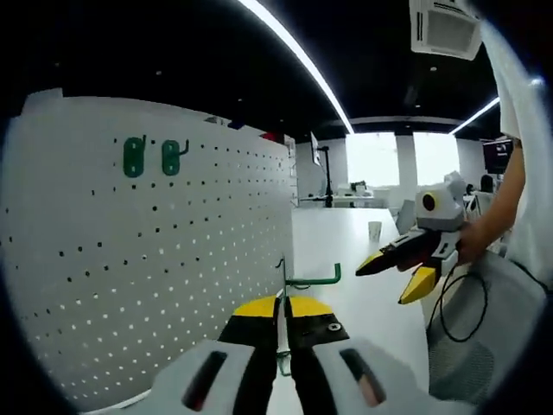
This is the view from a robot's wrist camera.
<question>Depth to the white pegboard at [147, 285], please. Answer in inches.</question>
<answer>6.3in</answer>
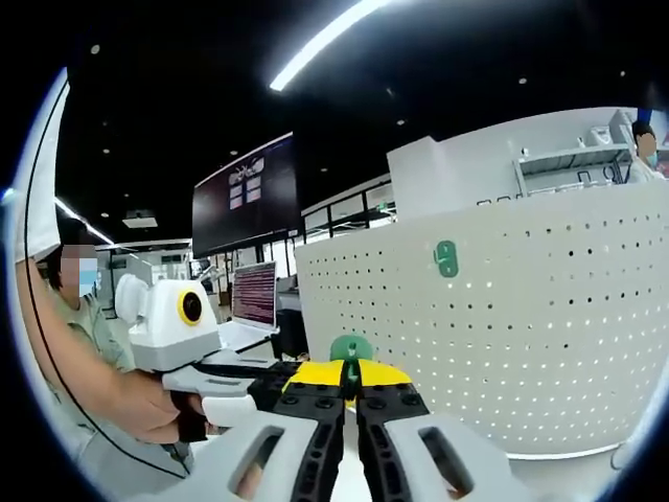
<question>Depth to the hook assembly at [350, 348], please. Answer in inches.</question>
<answer>4.9in</answer>
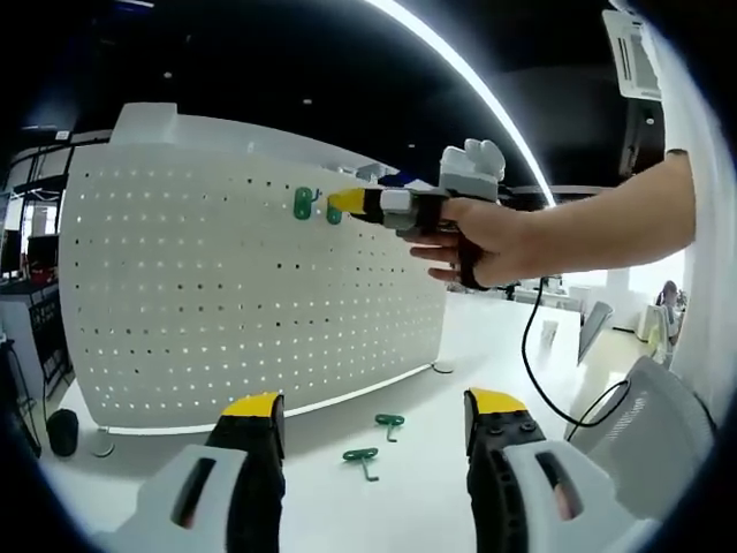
<question>Depth to the white table at [415, 484], please. Answer in inches.</question>
<answer>8.2in</answer>
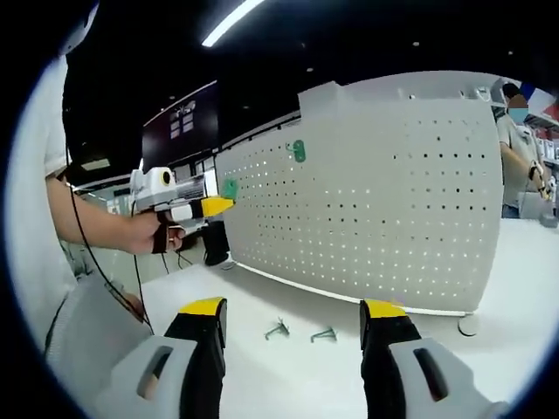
<question>Depth to the white pegboard mounting plate at [394, 201], please. Answer in inches.</question>
<answer>10.3in</answer>
